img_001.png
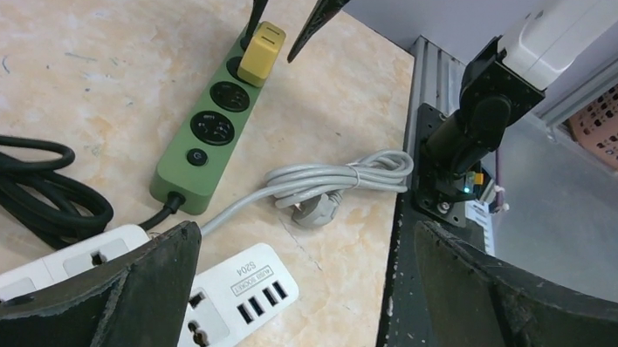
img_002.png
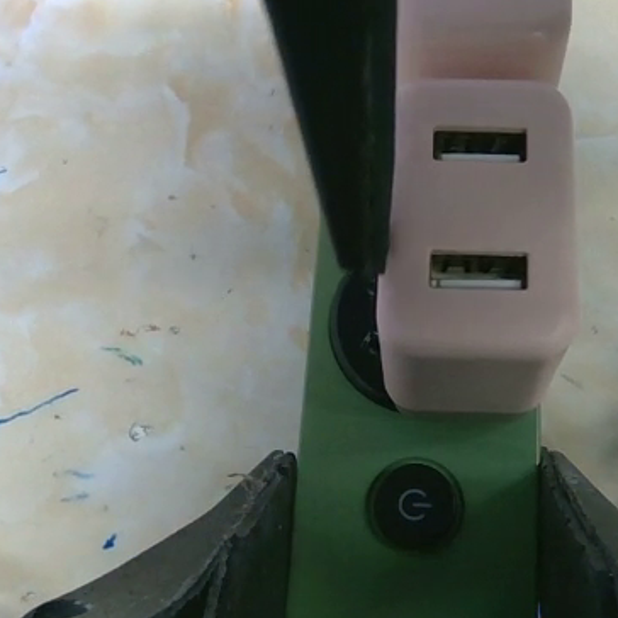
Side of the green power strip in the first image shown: left.
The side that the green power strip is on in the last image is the right.
